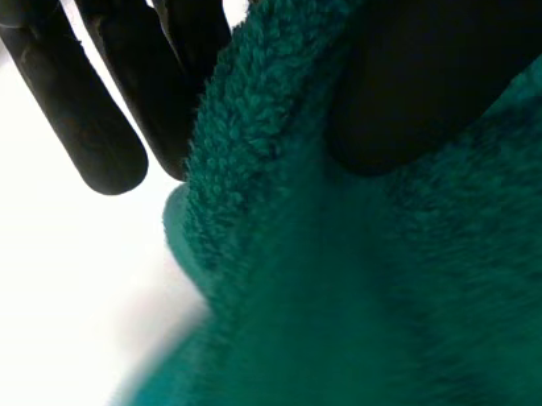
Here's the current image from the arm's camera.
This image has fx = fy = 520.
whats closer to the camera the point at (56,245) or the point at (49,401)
The point at (49,401).
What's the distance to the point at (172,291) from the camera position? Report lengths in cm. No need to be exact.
36cm.
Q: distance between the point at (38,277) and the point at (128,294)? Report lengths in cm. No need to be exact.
9cm.
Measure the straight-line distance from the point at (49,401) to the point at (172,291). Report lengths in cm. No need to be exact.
10cm.
